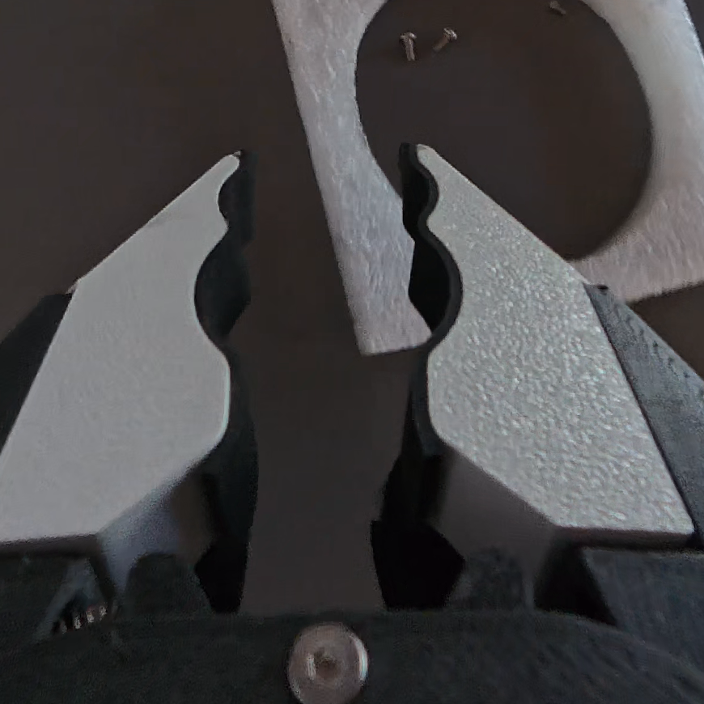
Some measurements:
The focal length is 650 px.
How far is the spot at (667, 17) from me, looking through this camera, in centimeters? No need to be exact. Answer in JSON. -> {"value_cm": 17}
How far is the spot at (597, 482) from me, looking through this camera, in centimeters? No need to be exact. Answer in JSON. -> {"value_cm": 7}
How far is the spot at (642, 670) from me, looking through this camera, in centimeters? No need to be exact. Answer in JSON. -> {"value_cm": 6}
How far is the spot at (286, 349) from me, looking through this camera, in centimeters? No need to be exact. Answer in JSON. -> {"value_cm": 17}
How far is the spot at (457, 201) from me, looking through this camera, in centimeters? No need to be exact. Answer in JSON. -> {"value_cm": 11}
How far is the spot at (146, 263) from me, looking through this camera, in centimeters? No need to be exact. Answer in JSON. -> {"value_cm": 10}
